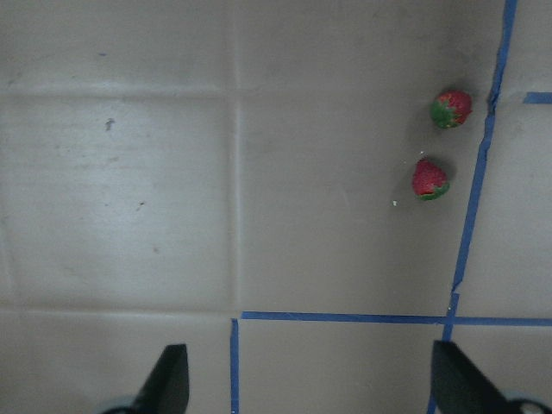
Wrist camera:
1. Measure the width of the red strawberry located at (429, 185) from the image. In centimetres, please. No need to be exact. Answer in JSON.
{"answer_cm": 3}
